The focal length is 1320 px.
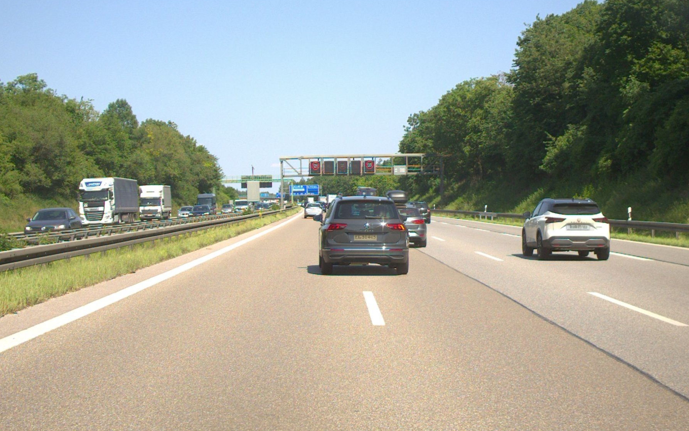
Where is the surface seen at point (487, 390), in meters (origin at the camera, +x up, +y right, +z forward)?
(-1.39, 1.15, 10.61)

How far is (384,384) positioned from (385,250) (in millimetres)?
14091

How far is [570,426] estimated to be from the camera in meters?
8.97

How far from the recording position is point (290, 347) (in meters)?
13.6

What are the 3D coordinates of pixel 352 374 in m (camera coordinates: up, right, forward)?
(-1.39, 0.07, 11.65)

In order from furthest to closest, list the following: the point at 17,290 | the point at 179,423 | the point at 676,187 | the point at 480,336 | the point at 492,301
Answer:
1. the point at 676,187
2. the point at 492,301
3. the point at 17,290
4. the point at 480,336
5. the point at 179,423

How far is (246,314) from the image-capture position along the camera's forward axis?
17575 mm

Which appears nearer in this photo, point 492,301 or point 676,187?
point 492,301

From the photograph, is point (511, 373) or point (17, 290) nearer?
point (511, 373)

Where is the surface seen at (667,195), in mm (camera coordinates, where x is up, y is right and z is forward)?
(1037, 17319, 70767)

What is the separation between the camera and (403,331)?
50.4 feet

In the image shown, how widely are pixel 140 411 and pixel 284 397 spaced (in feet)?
4.02

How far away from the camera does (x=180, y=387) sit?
10.6 meters

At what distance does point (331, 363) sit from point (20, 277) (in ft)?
24.9

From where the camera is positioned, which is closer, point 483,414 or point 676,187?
point 483,414

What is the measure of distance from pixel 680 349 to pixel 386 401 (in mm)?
4840

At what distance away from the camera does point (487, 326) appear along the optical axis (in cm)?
1599

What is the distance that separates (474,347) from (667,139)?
193 feet

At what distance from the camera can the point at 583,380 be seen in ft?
37.1

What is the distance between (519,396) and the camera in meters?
10.4

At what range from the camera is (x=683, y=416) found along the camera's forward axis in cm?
938

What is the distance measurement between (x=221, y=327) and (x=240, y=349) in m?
2.08

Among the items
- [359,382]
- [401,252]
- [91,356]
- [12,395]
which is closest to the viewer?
[12,395]
